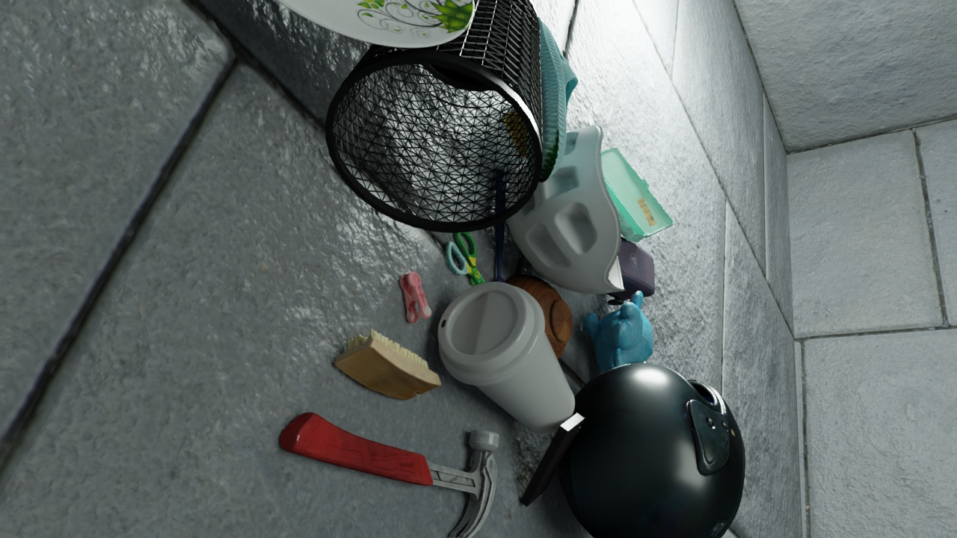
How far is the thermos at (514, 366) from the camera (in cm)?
85.9
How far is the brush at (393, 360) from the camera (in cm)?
71.1
